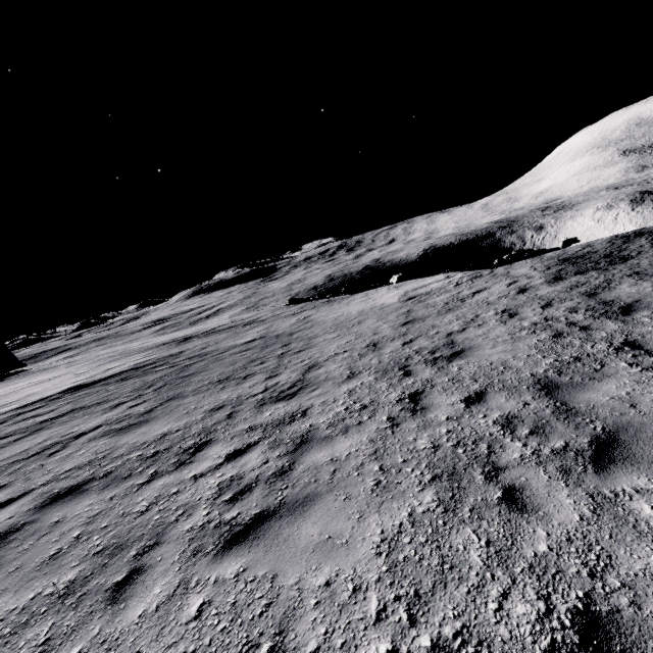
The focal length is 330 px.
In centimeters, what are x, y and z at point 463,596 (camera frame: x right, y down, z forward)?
(106, 209, 253)

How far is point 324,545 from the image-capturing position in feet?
10.8

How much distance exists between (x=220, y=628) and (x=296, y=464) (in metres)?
2.21

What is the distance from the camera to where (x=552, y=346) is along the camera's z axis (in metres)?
6.94

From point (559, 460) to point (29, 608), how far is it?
5.92m

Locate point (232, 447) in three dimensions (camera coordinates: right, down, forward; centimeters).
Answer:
(-170, 217, 587)

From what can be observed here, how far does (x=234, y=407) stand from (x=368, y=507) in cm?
497

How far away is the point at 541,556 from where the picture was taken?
270 centimetres

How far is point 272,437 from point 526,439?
3.97 meters

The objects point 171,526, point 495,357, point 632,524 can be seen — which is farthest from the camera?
point 495,357

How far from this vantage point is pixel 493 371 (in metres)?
6.39

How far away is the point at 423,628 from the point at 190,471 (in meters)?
4.18

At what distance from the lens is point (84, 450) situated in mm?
7156

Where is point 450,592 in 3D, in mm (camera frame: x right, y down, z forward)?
(980, 2102, 2582)

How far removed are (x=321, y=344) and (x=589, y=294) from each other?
833cm

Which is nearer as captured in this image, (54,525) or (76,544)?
(76,544)

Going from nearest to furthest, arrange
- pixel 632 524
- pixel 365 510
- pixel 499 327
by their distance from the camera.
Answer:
1. pixel 632 524
2. pixel 365 510
3. pixel 499 327

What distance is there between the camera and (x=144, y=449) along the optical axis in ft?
21.6

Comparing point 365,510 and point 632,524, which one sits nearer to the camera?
point 632,524

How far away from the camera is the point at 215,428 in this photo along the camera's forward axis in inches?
272

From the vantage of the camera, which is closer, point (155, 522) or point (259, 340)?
point (155, 522)

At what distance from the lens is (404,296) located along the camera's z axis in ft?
56.3

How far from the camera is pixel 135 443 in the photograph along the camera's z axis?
22.8 ft
